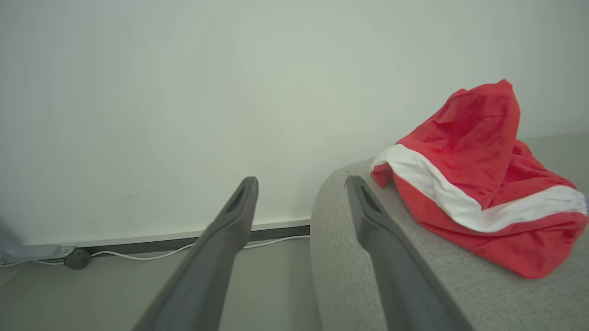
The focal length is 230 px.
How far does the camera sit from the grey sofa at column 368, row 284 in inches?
8.6 inches

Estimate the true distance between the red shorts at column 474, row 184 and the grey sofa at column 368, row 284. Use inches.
5.3 inches

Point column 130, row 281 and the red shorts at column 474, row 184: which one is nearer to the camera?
The red shorts at column 474, row 184

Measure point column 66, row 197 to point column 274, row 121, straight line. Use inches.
22.7 inches

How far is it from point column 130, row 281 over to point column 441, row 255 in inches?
27.7 inches

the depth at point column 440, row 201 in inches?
8.3 inches

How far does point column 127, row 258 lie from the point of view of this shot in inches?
25.1 inches

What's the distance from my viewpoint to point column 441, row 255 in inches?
8.3 inches

